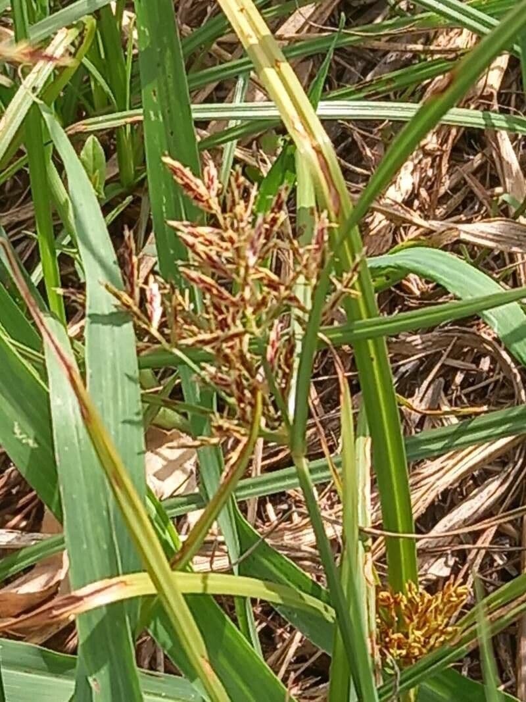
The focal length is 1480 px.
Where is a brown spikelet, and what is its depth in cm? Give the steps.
Location: (191, 185)
Edges: (164, 156), (216, 211)
Span in the image = √((216 − 164)² + (211 − 156)²) = 76 px
Physical span ≈ 1.5 cm
Depth = focal length × physical span ÷ span in the image = 1480 × 1.5 ÷ 76 = 29.2 cm
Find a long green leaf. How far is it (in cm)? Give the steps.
Location: (122, 424)
Edges: (46, 112), (109, 698)
Span in the image = √((109 − 46)² + (698 − 112)²) = 589 px
Physical span ≈ 13.7 cm
Depth = focal length × physical span ÷ span in the image = 1480 × 13.7 ÷ 589 = 34.4 cm
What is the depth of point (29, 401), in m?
0.369
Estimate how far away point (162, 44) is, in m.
0.384
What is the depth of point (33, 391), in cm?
36.9
